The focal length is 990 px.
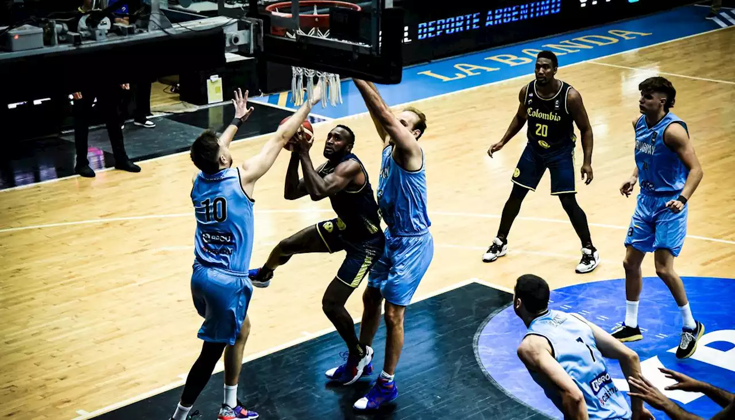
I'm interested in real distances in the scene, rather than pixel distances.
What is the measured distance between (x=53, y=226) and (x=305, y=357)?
4058mm

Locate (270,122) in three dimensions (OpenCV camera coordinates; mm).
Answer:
(-1341, -1218, 13742)

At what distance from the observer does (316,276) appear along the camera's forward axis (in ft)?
28.8

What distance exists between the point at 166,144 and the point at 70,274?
425cm

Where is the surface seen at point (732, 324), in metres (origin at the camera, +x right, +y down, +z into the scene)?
(2.77, 0.87, 7.52)

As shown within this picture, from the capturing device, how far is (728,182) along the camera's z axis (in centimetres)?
1086

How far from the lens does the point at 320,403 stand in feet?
21.4

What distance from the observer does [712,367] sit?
273 inches

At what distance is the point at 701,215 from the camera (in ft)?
32.6

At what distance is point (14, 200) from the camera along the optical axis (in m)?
10.8

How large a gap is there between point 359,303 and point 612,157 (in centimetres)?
501

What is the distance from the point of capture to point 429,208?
10.3 m

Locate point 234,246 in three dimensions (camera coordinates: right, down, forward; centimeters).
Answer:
(-79, 22, 590)

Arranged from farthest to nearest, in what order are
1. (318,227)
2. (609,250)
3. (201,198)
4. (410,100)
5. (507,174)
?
(410,100)
(507,174)
(609,250)
(318,227)
(201,198)

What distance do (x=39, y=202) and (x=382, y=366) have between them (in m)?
5.38

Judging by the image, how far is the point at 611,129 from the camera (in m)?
13.0

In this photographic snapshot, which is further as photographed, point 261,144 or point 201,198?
point 261,144

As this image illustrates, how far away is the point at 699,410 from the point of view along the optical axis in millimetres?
6367

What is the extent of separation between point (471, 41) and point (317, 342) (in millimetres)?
11377

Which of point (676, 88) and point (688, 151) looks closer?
point (688, 151)

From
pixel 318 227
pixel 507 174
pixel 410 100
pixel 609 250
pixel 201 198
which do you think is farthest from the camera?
pixel 410 100

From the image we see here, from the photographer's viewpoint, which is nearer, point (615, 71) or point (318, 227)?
point (318, 227)

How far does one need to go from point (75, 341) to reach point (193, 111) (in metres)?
7.22
